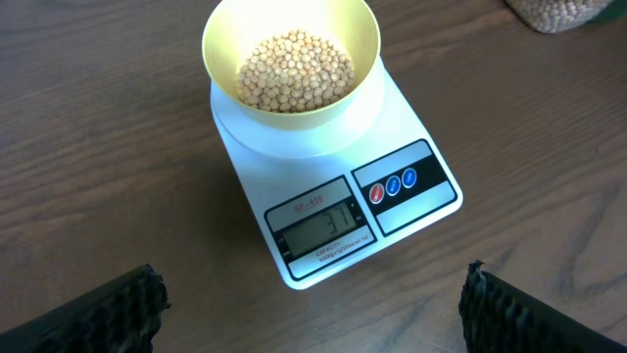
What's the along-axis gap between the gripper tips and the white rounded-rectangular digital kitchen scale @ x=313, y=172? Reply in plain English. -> The forward distance from the fingertips along the gripper's pointing direction to the white rounded-rectangular digital kitchen scale @ x=313, y=172 is 0.15 meters.
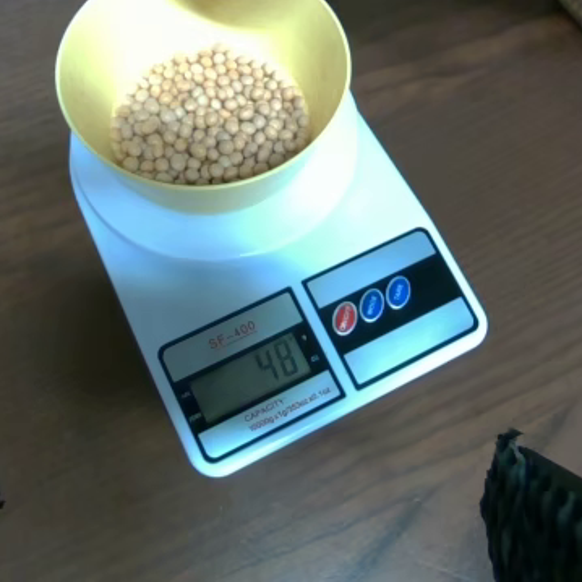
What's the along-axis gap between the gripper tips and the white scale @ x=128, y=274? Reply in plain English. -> The forward distance from the fingertips along the gripper's pointing direction to the white scale @ x=128, y=274 is 0.15 meters.
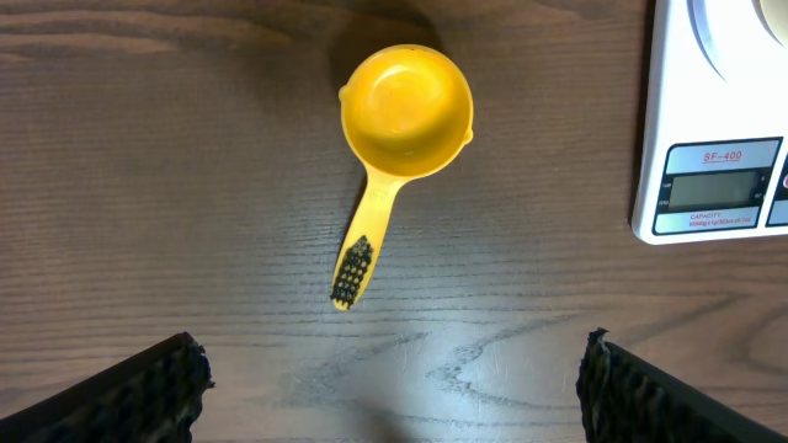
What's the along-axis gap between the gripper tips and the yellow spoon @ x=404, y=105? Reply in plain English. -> The forward distance from the fingertips along the gripper's pointing direction to the yellow spoon @ x=404, y=105 is 0.15 meters.
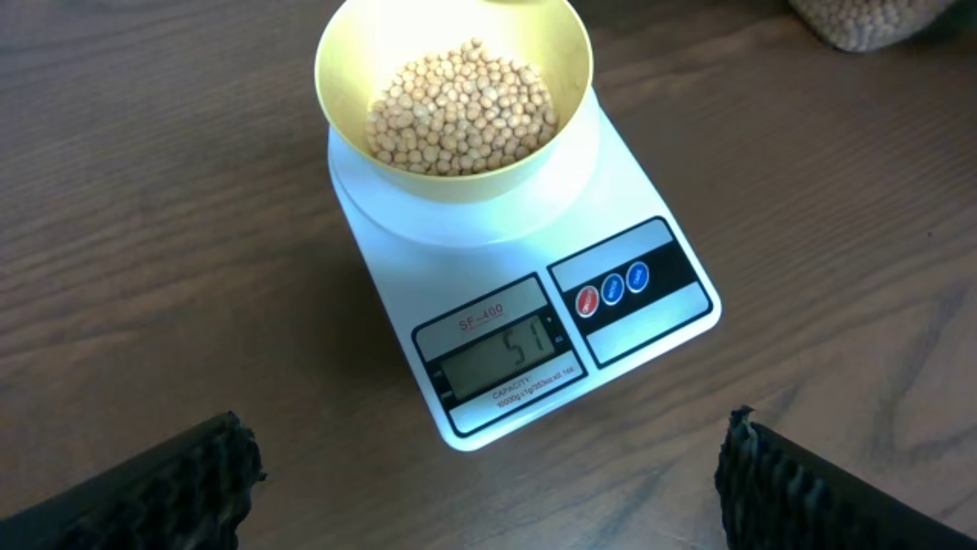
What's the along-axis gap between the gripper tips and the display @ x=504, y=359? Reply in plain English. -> The forward distance from the fingertips along the gripper's pointing direction to the display @ x=504, y=359 is 0.12 meters.
